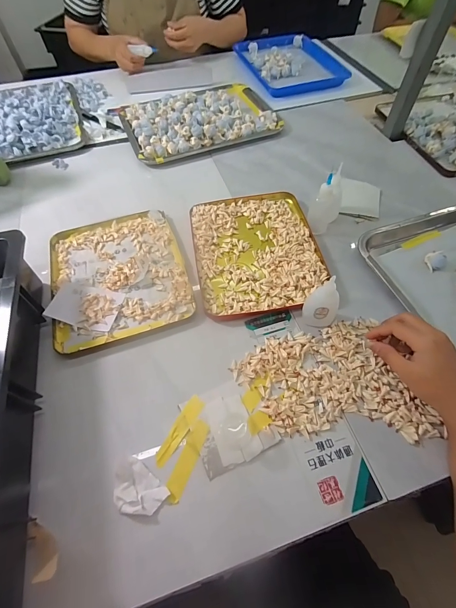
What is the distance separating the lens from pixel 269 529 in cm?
29.7

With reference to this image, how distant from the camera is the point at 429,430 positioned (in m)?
0.338

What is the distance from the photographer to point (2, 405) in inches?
11.03

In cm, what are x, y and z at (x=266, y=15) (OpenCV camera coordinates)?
(23.1, -173.7, 175.8)

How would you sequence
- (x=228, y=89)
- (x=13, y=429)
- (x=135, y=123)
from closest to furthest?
(x=13, y=429) < (x=135, y=123) < (x=228, y=89)

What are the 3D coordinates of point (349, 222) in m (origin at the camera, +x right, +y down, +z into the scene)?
(0.218, -0.146, 0.522)

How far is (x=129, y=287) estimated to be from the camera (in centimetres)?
45.6

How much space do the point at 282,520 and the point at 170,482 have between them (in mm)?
123

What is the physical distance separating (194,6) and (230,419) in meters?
1.088

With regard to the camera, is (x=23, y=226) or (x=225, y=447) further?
(x=23, y=226)

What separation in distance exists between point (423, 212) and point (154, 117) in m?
0.609

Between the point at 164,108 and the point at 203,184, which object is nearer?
the point at 203,184

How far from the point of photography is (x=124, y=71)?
2.736ft

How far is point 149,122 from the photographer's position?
2.147ft

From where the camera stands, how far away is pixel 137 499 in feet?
1.000

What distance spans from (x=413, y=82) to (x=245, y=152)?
35.6 cm

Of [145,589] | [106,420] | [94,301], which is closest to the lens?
[145,589]

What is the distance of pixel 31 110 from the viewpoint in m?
0.656

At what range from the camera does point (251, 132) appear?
0.669 metres

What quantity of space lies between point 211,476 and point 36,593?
0.605ft

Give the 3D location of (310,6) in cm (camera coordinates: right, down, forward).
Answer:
(50.9, -182.4, 178.9)

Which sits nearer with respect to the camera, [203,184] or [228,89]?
[203,184]

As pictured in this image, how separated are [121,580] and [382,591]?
357 mm
